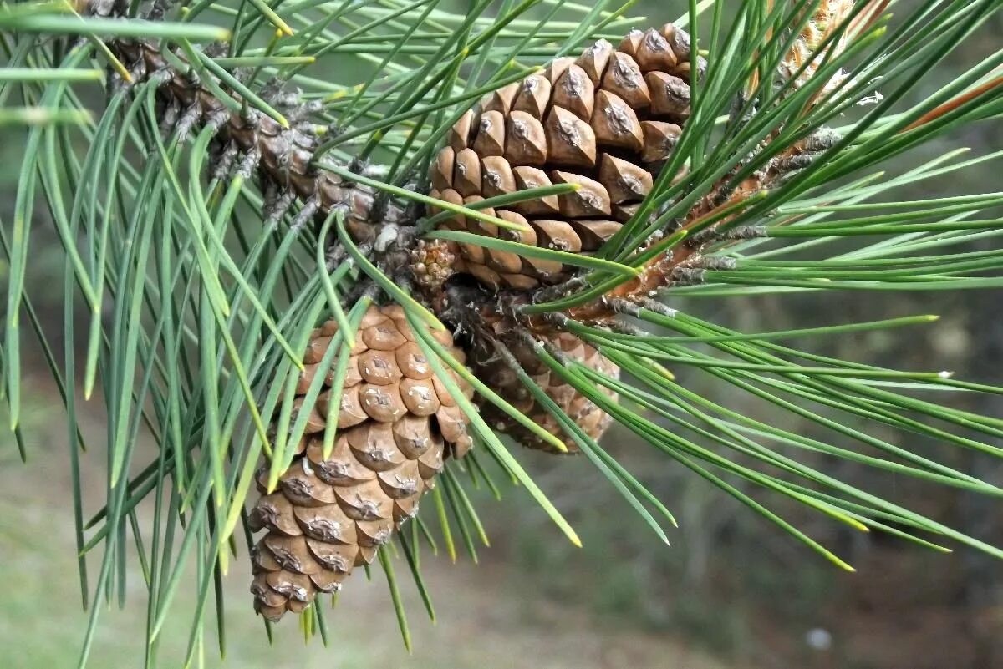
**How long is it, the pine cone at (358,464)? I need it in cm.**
6.2 centimeters

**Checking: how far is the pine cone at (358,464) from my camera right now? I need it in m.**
0.252 meters

